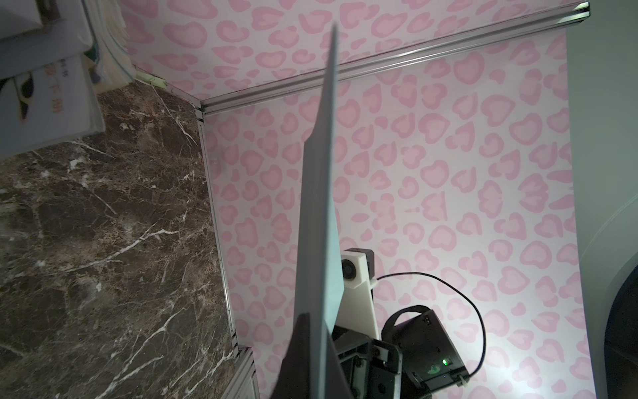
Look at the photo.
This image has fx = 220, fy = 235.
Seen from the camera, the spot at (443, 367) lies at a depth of 8.9 inches.
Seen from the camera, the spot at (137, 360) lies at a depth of 14.6 inches.
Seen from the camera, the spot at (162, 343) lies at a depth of 16.6 inches.
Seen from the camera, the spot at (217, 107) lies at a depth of 25.9 inches.
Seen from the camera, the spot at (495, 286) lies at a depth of 23.5 inches.
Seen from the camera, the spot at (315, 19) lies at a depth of 16.6 inches.
